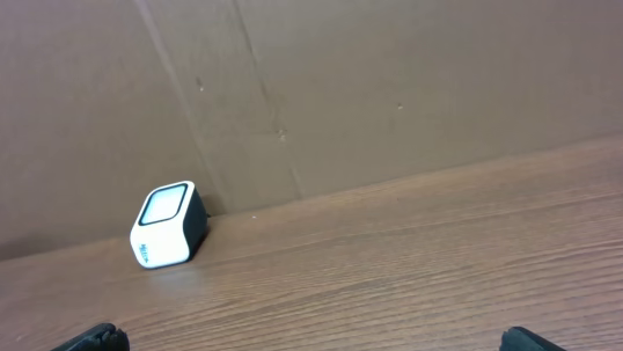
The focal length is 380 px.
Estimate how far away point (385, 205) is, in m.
0.549
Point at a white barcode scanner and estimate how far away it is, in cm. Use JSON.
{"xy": [168, 231], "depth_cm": 54.7}
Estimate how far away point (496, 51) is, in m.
0.516
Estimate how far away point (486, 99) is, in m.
0.547
